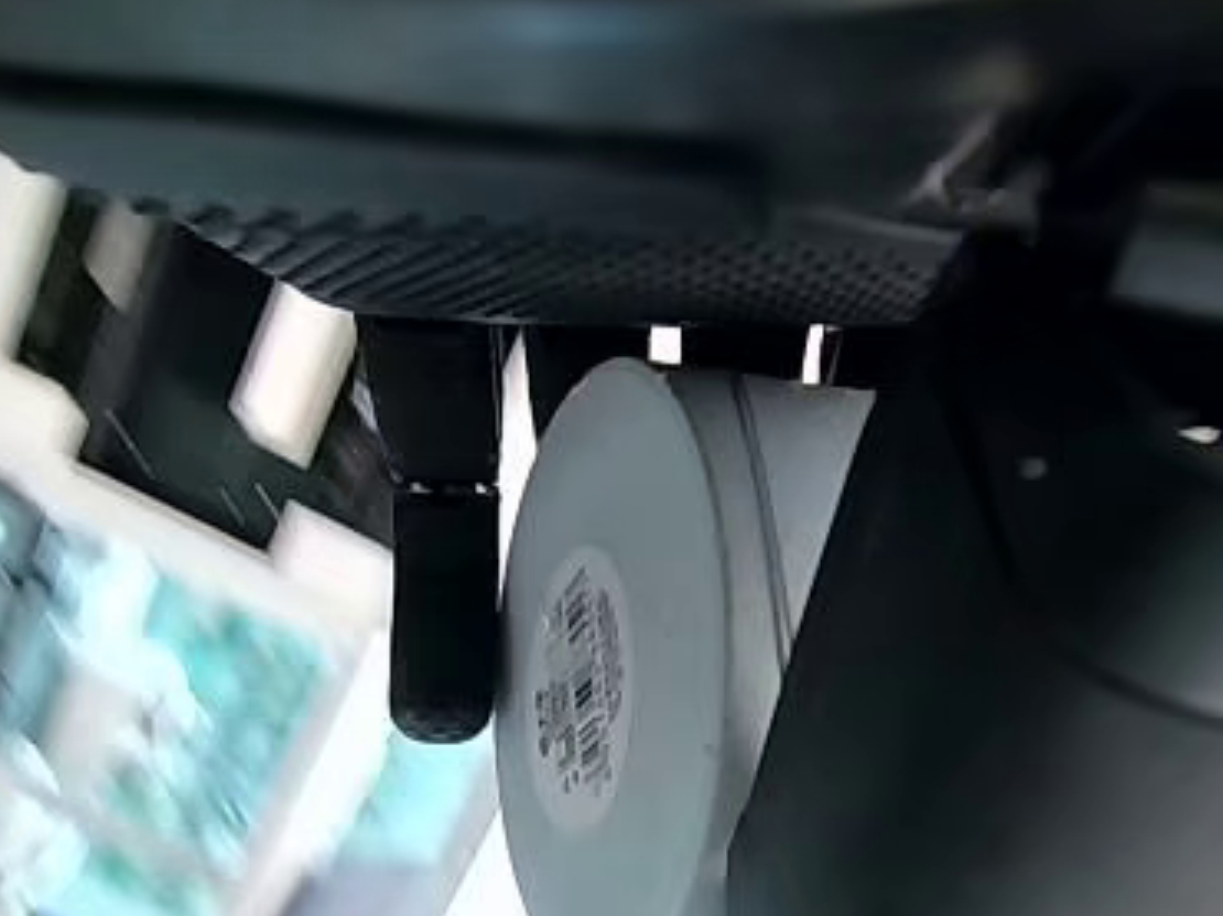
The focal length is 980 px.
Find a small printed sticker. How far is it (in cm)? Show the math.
Location: (586, 639)
Opposite edges: (570, 831), (593, 551)
Apparent span = sqrt((593 - 570)**2 + (831 - 551)**2) = 281 px
Physical span ~ 3.1 cm
Distance from the camera = focal length * physical span / apparent span = 980 * 3.1 / 281 = 10.8 cm
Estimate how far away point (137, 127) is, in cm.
4.9
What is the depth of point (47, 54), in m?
0.04
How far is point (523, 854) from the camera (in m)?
0.12
